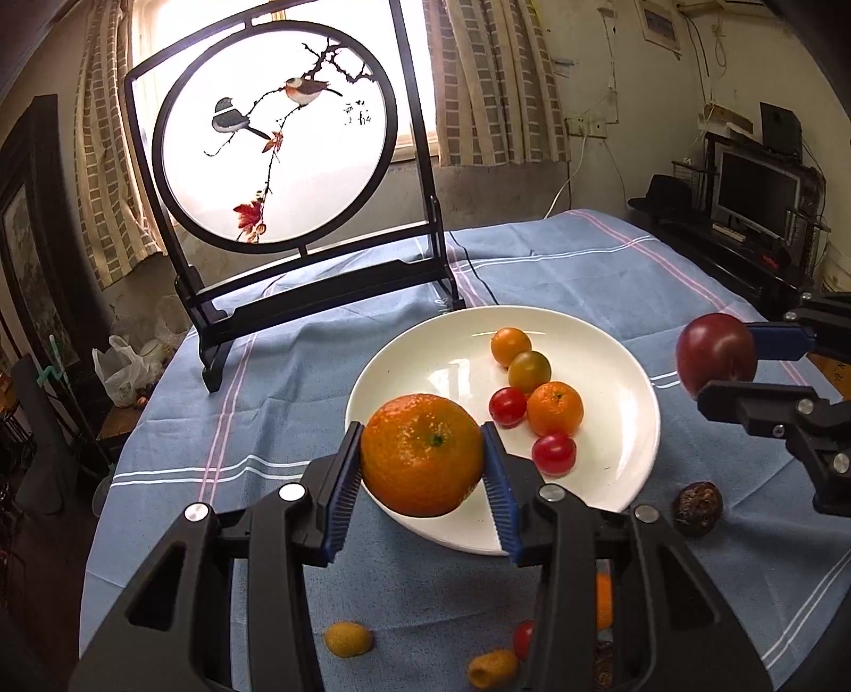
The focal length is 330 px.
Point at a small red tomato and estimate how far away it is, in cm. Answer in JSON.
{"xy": [506, 407], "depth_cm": 24.5}
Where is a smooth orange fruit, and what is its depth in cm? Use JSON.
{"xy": [420, 443], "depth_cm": 9.5}
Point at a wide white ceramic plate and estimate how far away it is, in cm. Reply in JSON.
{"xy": [441, 356], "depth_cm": 33.0}
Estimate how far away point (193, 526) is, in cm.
5.6
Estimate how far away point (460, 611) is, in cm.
15.1
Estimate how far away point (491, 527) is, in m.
0.188
